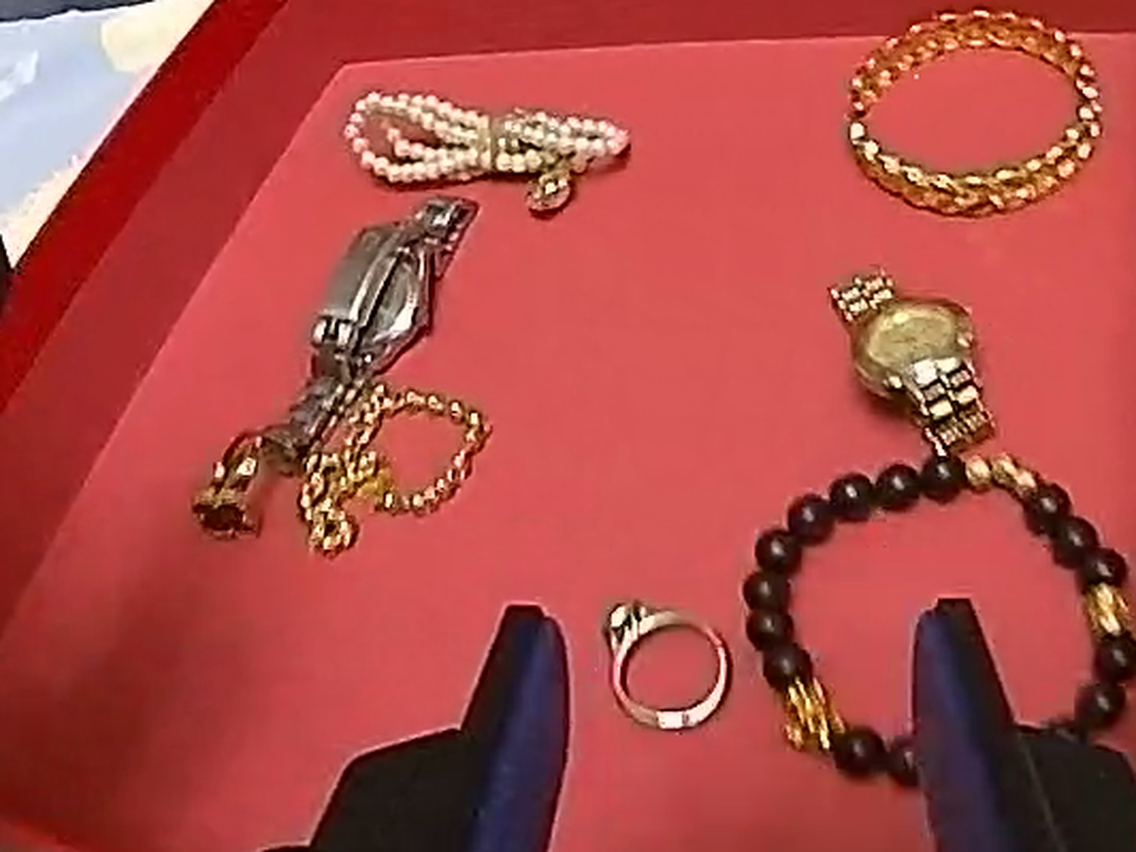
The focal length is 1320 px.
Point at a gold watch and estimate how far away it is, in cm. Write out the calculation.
Position in the image: (904, 339)
Edge pixels: (892, 280), (952, 455)
Size in pixels = √((952 - 892)² + (455 - 280)²) = 185 px
Actual size ≈ 3.4 cm
Distance = focal length · actual size / size in pixels = 1320 · 3.4 / 185 = 24.3 cm
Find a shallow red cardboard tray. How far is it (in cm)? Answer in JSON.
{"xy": [122, 695], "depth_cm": 23.4}
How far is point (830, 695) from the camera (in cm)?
20.4
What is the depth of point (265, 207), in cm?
32.8
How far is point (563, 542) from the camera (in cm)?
23.8
